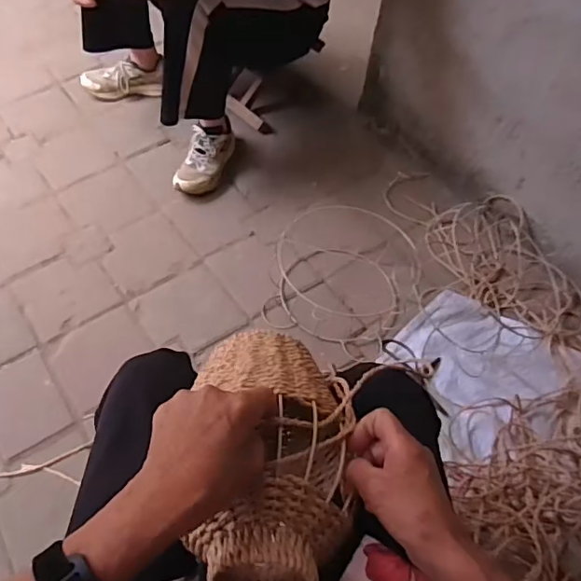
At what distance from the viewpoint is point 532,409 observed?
1.111 m

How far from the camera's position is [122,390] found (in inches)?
20.70

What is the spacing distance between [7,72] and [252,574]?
1753 mm

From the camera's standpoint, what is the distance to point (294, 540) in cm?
39.1

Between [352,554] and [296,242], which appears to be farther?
[296,242]

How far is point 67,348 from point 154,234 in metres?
0.353

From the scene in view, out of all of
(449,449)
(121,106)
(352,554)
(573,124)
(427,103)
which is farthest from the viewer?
(121,106)

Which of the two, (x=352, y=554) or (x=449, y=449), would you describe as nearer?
(x=352, y=554)

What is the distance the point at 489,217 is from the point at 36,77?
4.601 feet

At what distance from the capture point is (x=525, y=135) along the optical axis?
125.0 cm

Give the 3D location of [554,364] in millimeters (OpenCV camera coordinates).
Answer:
(545, 164, 1188)

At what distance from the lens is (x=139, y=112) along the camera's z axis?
1.565 meters

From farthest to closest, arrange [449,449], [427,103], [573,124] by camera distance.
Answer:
[427,103]
[573,124]
[449,449]

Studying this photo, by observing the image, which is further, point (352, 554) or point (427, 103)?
point (427, 103)

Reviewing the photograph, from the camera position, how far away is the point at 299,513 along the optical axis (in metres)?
0.400

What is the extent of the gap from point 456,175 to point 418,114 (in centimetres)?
18.6

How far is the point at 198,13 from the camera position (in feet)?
3.519

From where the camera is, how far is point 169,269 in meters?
1.214

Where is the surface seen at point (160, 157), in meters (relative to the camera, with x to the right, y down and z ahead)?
(-0.370, -0.361, 1.464)

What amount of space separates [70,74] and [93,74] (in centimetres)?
18.8

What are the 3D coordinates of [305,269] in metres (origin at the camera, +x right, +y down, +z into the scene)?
(0.024, -0.044, 1.295)

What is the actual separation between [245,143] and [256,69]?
0.708ft

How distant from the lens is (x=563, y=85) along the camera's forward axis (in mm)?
1131
